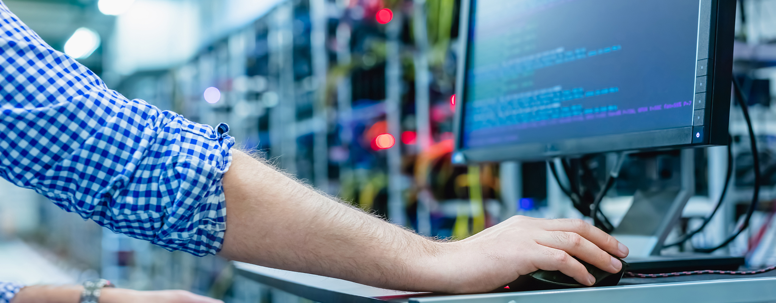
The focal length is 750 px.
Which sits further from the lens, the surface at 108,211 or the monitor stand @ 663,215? The monitor stand @ 663,215
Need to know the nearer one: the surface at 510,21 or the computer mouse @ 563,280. The computer mouse @ 563,280
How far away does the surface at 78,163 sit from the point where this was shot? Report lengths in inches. Roughly 24.7 in
